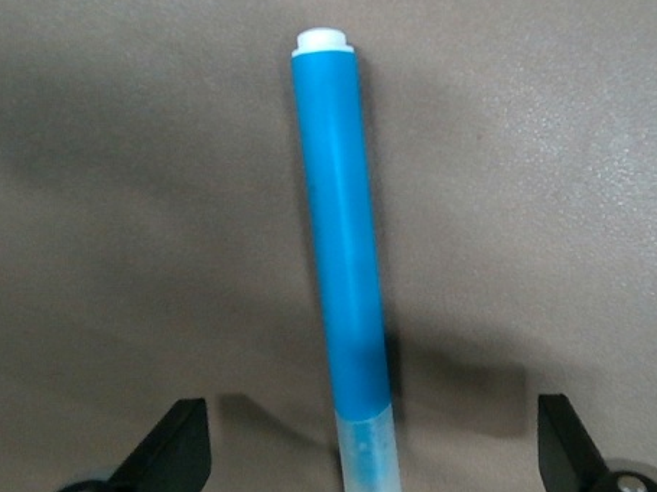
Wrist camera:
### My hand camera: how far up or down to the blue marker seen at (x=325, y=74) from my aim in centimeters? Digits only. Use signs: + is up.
+9.2

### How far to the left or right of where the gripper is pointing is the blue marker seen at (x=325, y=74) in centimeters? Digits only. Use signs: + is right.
-0.8

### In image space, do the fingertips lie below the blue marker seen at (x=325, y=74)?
yes

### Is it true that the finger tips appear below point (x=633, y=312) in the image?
yes

